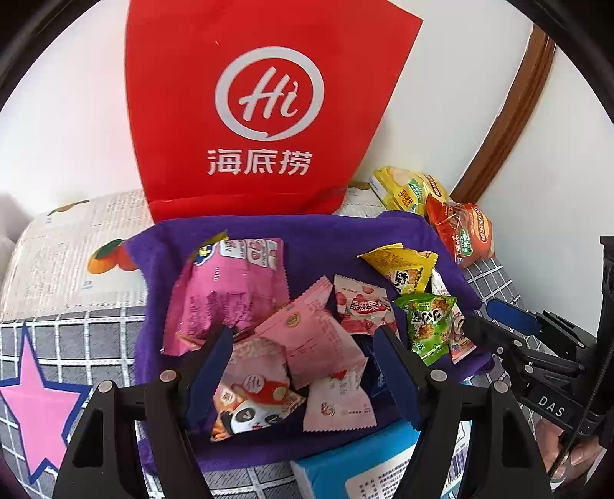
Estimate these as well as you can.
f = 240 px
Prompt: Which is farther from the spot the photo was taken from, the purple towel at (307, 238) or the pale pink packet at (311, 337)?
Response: purple towel

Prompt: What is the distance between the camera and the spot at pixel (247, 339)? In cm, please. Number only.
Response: 13.5

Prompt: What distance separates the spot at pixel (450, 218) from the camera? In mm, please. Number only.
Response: 294

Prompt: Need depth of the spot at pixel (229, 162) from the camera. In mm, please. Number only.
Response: 186

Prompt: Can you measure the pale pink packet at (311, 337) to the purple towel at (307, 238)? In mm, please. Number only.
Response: 137

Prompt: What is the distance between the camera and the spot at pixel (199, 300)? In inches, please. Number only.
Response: 5.7

